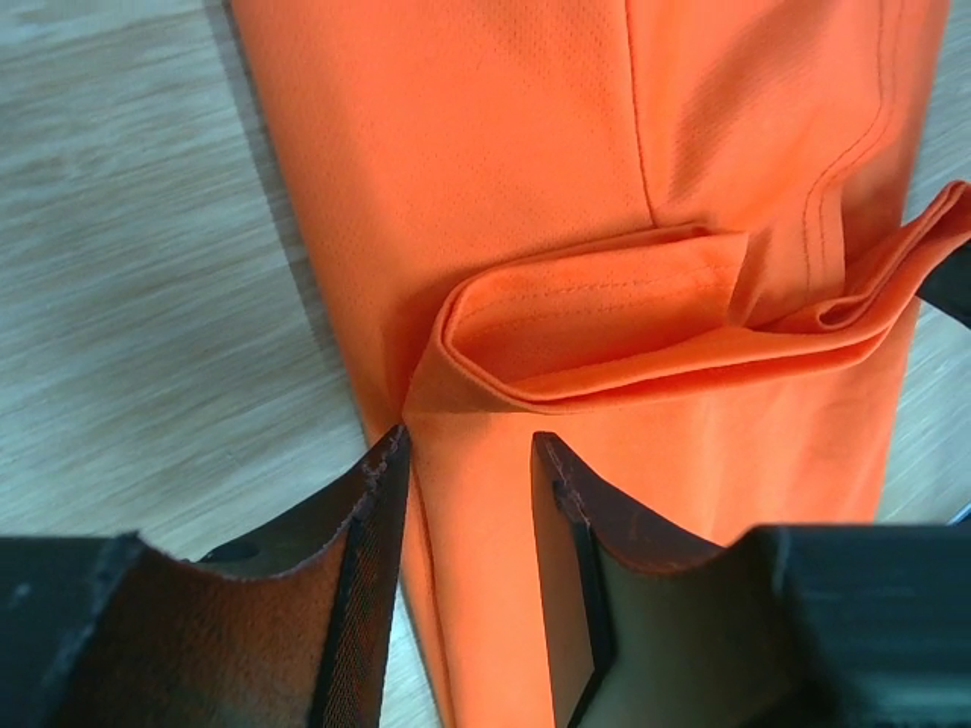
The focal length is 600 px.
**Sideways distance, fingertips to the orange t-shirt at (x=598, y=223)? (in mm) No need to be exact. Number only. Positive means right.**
+34

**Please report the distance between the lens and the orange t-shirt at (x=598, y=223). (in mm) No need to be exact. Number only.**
164

